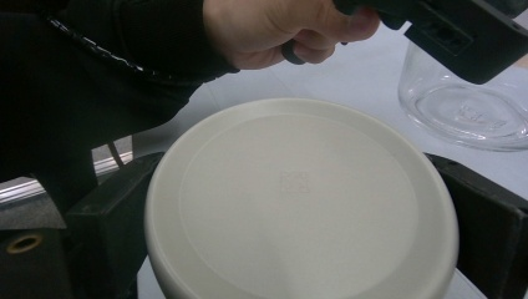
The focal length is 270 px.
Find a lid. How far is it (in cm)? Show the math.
Pixel: (299, 206)
Edge pixels: (148, 198), (448, 198)
Apparent size = 448 - 148 = 300 px
Physical size ~ 7.4 cm
Depth = focal length * physical size / apparent size = 270 * 7.4 / 300 = 6.7 cm
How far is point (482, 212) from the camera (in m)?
0.06
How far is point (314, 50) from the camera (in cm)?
19.5
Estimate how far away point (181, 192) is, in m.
0.07
